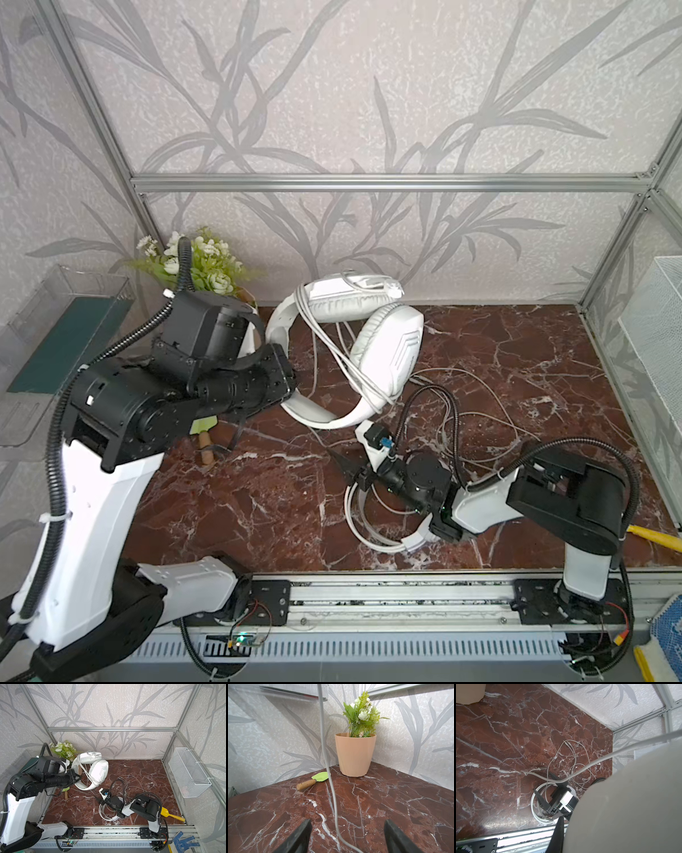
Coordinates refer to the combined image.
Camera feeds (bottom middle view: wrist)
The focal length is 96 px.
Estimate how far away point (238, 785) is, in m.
0.417
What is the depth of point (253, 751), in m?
0.415
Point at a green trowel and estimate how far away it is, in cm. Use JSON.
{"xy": [315, 780], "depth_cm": 42.2}
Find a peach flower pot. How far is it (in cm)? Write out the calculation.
Position in the image: (355, 754)
Endpoints: (353, 776), (355, 737)
Size in the image = √((355 − 353)² + (776 − 737)²) = 39 px
Actual size ≈ 17.8 cm
Distance from the camera = focal length × actual size / size in the image = 96 × 17.8 / 39 = 43.8 cm
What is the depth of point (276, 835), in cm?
23.4
